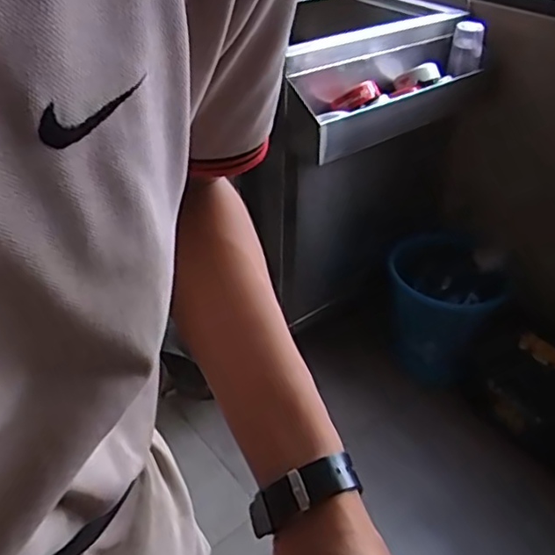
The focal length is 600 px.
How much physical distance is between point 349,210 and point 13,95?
5.577 ft

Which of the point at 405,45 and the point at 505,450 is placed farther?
the point at 505,450

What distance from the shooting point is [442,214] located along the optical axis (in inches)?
67.13

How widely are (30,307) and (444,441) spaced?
1.499 meters

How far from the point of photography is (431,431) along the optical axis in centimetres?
159.8

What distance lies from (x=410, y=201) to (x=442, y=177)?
11.9cm

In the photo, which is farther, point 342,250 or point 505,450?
point 342,250

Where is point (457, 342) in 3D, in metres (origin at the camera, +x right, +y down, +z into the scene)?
(0.475, 0.161, 1.581)

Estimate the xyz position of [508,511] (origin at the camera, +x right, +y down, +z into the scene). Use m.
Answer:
(0.529, 0.521, 1.421)

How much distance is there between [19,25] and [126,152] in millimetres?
56

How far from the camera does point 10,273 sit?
0.199 meters

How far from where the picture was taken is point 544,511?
136.7 centimetres

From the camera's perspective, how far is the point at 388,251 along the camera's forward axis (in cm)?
177.3

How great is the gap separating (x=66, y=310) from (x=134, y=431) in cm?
12.8

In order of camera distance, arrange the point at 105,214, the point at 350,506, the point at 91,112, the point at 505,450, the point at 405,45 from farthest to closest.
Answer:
the point at 505,450
the point at 405,45
the point at 350,506
the point at 105,214
the point at 91,112

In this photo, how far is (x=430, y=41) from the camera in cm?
131.5

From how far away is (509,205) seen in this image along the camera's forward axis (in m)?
1.582

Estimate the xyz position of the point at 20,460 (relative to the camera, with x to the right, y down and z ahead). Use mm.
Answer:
(-99, 69, 249)

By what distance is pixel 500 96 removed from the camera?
1469 millimetres

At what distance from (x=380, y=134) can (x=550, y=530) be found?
3.042 feet

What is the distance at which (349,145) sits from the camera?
1132mm

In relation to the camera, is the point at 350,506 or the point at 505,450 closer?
the point at 350,506

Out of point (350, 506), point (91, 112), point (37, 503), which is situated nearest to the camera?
point (91, 112)
